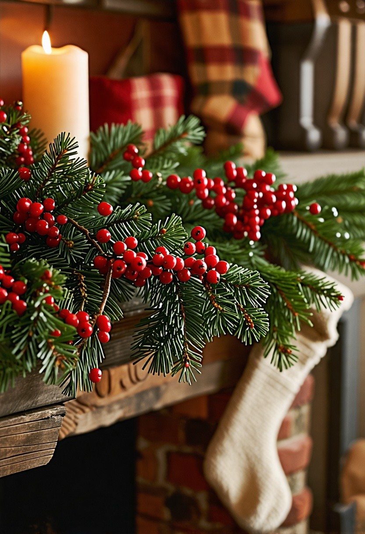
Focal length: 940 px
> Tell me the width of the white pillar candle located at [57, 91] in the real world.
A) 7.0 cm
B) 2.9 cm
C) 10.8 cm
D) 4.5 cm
A) 7.0 cm
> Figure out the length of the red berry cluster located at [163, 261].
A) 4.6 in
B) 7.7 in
A) 4.6 in
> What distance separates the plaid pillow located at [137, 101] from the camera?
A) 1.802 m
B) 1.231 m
B) 1.231 m
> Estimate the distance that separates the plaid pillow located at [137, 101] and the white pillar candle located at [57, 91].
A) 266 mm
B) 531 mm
A) 266 mm
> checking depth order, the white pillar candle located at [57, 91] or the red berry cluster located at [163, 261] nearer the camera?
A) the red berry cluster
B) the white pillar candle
A) the red berry cluster
